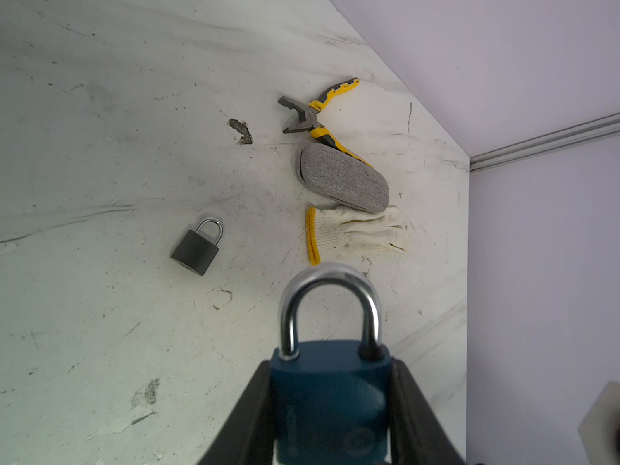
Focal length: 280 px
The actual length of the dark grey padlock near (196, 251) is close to 53 mm.
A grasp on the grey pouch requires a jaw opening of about 60 mm.
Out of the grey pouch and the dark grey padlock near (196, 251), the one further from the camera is the grey pouch.
